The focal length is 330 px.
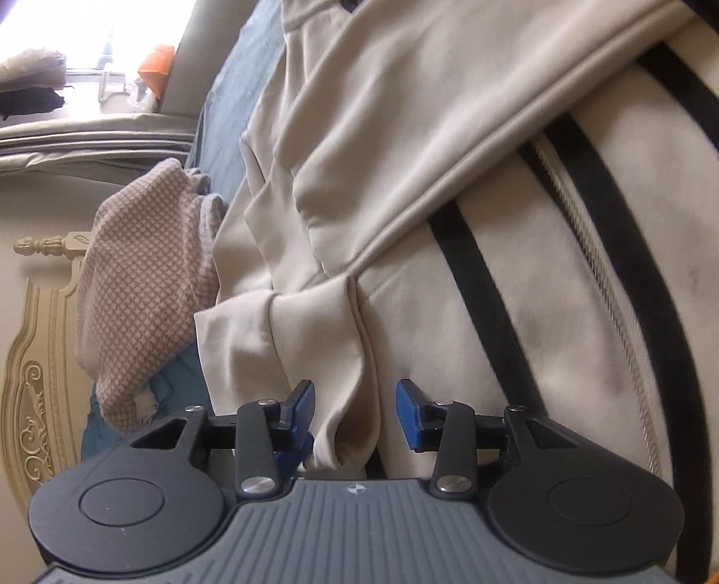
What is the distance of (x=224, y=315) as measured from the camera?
288 mm

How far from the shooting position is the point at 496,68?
0.101m

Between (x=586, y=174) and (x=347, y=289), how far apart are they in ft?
0.415

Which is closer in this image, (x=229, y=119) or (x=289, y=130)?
(x=289, y=130)

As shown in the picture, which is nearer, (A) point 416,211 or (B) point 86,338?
(A) point 416,211

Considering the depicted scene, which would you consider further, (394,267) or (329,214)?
(329,214)

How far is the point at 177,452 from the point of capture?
0.063m

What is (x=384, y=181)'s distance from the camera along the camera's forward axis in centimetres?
15.9

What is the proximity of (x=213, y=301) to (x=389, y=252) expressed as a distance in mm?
377

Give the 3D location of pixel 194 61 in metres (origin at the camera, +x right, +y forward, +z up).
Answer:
(-0.705, 1.021, 1.069)

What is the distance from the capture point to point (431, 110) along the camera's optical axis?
13.2 centimetres

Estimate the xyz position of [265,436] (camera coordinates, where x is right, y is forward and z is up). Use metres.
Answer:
(-0.022, 0.075, -0.031)

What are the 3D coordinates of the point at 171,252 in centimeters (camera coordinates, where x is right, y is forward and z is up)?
(-31.0, 48.9, 9.4)

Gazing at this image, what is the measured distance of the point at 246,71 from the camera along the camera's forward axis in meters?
0.410

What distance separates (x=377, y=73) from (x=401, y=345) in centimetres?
15.0

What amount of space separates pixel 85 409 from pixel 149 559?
1.443 meters

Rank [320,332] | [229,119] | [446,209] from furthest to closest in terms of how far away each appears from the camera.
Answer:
[229,119], [320,332], [446,209]

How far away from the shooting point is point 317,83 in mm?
189

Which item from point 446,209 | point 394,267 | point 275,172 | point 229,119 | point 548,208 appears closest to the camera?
point 548,208

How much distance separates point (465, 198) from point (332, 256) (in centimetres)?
8.5

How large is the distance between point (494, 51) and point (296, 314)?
6.91 inches

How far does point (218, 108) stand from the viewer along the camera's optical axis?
0.546 meters

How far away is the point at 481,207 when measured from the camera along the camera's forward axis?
0.392 ft
